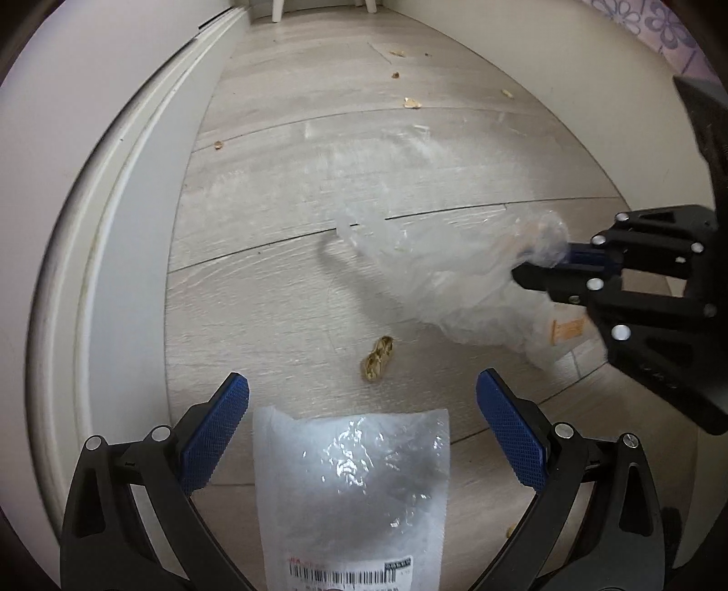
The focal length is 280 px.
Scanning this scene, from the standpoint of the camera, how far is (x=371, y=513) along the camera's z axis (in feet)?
0.422

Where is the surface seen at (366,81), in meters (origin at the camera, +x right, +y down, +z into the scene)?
(0.007, -0.312, 0.320)

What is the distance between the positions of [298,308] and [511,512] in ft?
0.679

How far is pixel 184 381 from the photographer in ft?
0.535

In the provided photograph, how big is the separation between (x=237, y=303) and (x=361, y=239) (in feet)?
0.338

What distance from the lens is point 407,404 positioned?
15.8 cm

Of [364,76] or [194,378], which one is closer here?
[194,378]

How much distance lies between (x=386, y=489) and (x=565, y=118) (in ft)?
1.790

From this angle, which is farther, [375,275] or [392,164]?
[392,164]

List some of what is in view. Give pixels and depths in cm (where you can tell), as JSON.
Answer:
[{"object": "peanut shell", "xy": [377, 358], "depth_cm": 16.9}, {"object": "flat clear plastic pouch", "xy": [352, 490]}]

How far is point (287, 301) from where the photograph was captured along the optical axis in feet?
0.612

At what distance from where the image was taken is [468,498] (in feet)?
0.429

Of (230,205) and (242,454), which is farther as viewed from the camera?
(230,205)

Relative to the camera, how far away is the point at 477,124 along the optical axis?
27.8 centimetres

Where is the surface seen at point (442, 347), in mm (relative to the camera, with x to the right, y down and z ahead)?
(52, 33, 173)

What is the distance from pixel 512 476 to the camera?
0.134m

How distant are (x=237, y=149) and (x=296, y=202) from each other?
0.122 meters

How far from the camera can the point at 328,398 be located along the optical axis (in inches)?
6.31
